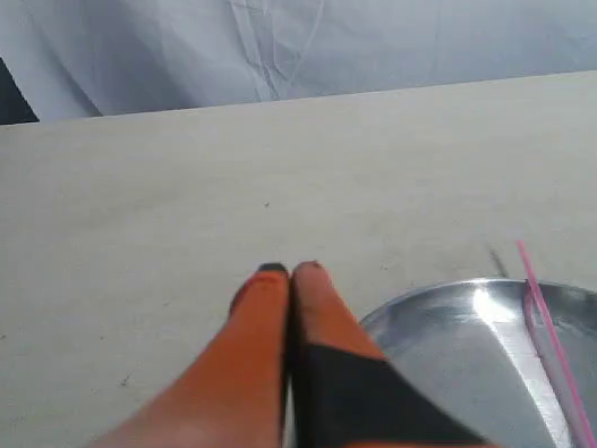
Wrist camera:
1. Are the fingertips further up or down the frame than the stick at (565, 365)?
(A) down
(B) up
(B) up
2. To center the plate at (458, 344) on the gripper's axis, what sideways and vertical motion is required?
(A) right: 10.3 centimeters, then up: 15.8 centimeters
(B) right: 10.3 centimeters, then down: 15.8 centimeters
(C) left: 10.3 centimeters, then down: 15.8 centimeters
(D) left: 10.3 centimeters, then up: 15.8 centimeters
(B) right: 10.3 centimeters, then down: 15.8 centimeters
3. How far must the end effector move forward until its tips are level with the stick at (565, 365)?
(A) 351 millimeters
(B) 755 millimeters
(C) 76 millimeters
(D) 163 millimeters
(D) 163 millimeters
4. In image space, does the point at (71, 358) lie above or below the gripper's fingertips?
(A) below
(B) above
(A) below
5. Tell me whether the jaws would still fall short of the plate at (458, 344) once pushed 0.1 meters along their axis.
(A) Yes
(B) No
(A) Yes
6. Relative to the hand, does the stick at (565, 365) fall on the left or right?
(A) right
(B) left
(A) right
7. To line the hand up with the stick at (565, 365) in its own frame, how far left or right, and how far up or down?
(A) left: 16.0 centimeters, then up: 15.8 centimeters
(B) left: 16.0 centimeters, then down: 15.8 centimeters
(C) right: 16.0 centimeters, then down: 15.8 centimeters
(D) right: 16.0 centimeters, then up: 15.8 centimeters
(C) right: 16.0 centimeters, then down: 15.8 centimeters
